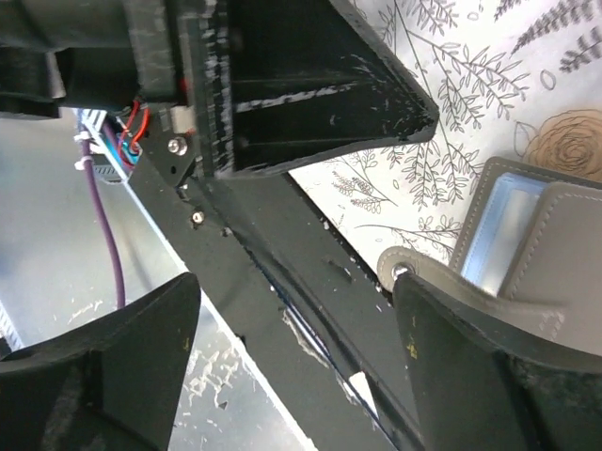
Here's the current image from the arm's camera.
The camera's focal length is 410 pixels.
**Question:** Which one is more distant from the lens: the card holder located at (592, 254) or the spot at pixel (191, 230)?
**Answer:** The spot at pixel (191, 230)

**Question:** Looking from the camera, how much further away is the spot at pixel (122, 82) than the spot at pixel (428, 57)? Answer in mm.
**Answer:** 85 millimeters

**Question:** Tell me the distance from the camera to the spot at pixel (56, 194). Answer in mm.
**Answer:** 422 millimeters

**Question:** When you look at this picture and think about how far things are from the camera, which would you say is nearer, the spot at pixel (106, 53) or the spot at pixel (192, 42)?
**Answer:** The spot at pixel (192, 42)

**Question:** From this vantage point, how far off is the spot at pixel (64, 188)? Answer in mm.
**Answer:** 413 millimeters

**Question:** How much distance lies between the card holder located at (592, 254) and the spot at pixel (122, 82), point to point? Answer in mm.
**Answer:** 298 millimeters

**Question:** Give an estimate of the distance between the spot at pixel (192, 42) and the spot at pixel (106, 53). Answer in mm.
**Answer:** 213 millimeters

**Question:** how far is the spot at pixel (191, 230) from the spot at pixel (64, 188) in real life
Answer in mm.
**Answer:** 190 millimeters

